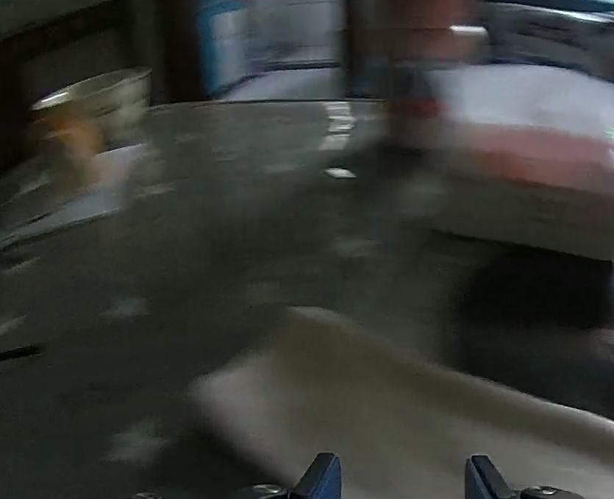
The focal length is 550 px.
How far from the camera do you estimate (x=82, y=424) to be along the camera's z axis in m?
0.222

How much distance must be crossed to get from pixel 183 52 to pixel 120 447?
2.311m

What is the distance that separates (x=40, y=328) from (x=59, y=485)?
4.64 inches

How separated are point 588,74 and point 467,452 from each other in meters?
1.621

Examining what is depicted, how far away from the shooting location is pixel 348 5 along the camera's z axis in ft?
6.161

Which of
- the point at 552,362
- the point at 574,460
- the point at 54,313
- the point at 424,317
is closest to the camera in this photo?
the point at 574,460

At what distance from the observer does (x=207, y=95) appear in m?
2.489

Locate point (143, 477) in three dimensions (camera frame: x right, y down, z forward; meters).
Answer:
(-0.067, 0.085, 0.195)

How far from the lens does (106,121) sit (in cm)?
54.5

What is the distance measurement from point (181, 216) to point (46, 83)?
90.20 inches

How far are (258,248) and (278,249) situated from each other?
1.3 centimetres

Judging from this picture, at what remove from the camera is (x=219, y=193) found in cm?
40.3

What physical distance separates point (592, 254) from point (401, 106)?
0.640 ft

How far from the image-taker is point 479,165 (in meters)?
0.283

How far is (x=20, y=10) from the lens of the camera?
2101 mm

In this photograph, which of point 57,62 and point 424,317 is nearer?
point 424,317

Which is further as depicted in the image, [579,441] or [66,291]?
[66,291]

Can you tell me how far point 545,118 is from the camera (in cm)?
28.7

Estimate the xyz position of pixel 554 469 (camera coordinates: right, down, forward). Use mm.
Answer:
(89, 79, 173)

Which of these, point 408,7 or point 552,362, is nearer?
point 552,362

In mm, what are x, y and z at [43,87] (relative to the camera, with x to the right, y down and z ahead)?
(-1224, -767, 2239)

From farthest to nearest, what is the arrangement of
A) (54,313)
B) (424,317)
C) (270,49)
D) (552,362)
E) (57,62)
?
(270,49) > (57,62) > (54,313) > (424,317) > (552,362)

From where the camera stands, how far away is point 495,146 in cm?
28.5
